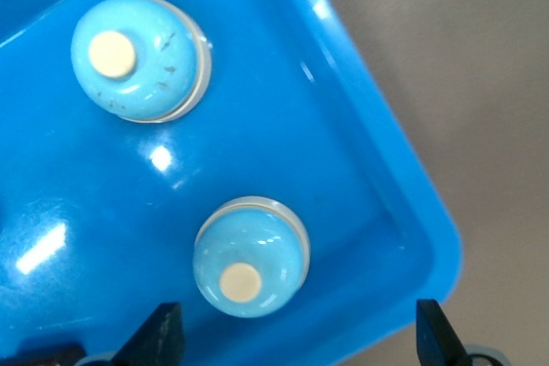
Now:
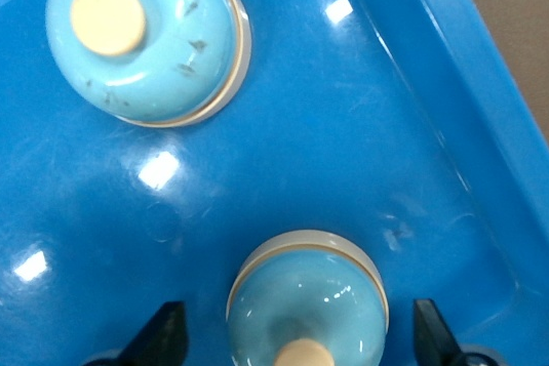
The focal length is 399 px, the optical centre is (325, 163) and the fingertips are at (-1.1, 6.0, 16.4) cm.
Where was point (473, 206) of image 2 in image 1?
[370, 179]
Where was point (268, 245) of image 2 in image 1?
[224, 206]
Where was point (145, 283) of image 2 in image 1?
[137, 234]
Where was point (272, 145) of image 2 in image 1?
[227, 134]
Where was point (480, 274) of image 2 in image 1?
[378, 228]
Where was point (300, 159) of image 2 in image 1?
[247, 145]
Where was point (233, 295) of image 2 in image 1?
[198, 239]
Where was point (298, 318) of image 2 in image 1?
[238, 250]
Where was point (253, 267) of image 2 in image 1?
[212, 220]
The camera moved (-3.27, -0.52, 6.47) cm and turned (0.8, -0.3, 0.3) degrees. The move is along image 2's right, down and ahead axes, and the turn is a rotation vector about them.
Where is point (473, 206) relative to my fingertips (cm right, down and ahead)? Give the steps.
Same point in image 1: (370, 179)
Lens distortion: small
Without the rotation = (370, 179) rotated by (-0.8, 0.3, -0.3) degrees = (372, 184)
Shift in x = 372 - 473 = -101 px
Pixels from centre = 372 - 325 = 47 px
Depth = (focal length · move right - pixels from centre · move ahead) / shift = (399 · (-3.27) - 47 · 6.47) / (-101) = (-1304.73 - 304.09) / (-101) = -1608.82 / (-101) = 15.9 cm
Right of the camera = (x - centre x) · depth / focal length = (473 - 325) · 15.9 / 399 = 5.9 cm
Down from the camera = (y - centre y) · depth / focal length = (206 - 163) · 15.9 / 399 = 1.7 cm
From the fingertips = (right, down, depth) - fingertips = (5.9, 1.7, 15.9) - (-1.1, 6.0, 16.4) = (7.0, -4.3, -0.5) cm
Would the fingertips close on that exact spot? no
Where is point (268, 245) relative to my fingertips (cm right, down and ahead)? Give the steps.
Same point in image 1: (224, 206)
Lens distortion: small
Without the rotation = (224, 206) rotated by (-0.8, 0.3, -0.3) degrees = (226, 212)
Shift in x = 226 - 268 = -42 px
Pixels from centre = 226 - 325 = -99 px
Depth = (focal length · move right - pixels from centre · move ahead) / shift = (399 · (-3.27) - (-99) · 6.47) / (-42) = (-1304.73 - (-640.53)) / (-42) = -664.2 / (-42) = 15.8 cm
Right of the camera = (x - centre x) · depth / focal length = (268 - 325) · 15.8 / 399 = -2.3 cm
Down from the camera = (y - centre y) · depth / focal length = (245 - 163) · 15.8 / 399 = 3.2 cm
From the fingertips = (right, down, depth) - fingertips = (-2.3, 3.2, 15.8) - (-1.1, 6.0, 16.4) = (-1.2, -2.8, -0.6) cm
Would the fingertips close on that exact spot? no
